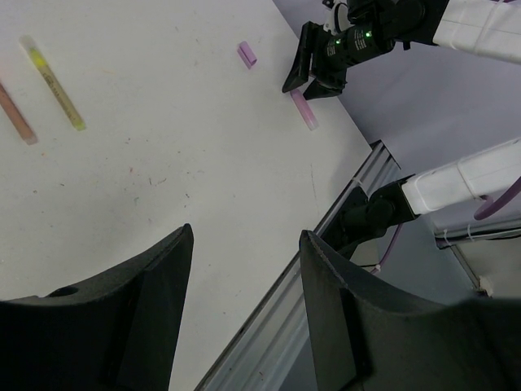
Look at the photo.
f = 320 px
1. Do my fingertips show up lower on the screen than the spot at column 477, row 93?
yes
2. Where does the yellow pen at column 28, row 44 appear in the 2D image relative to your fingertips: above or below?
above
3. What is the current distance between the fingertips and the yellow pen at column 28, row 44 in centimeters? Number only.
39.2
